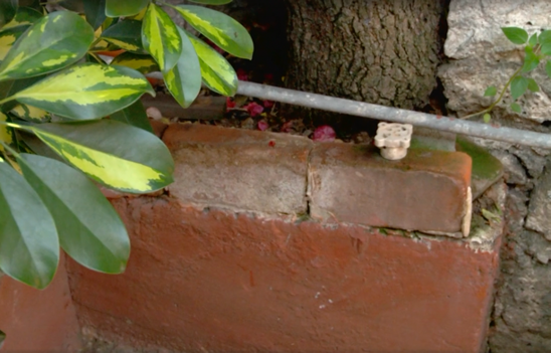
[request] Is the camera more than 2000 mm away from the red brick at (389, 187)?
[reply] nope
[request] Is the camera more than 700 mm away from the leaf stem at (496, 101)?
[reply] yep
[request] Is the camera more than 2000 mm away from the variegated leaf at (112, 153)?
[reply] nope
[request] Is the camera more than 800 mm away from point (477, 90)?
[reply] yep
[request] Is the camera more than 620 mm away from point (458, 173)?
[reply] yep
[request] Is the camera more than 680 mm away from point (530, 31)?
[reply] yep
